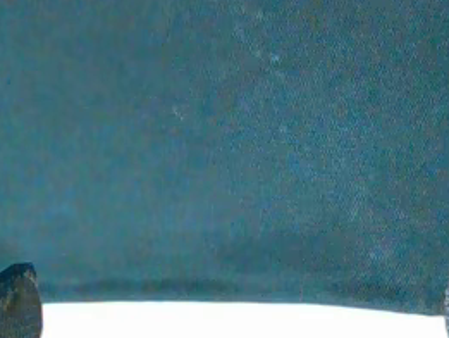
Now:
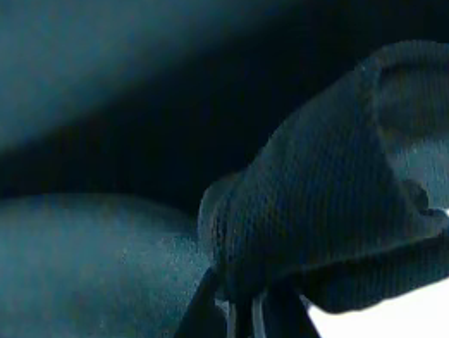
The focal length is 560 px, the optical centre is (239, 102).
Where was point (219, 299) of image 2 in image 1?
on the gripper
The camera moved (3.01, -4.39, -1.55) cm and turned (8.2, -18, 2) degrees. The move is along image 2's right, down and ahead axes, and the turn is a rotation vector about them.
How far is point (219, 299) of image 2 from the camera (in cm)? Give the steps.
In image 1: it moves with the camera, so can't triangulate
Depth by eye ≈ 7.8 cm
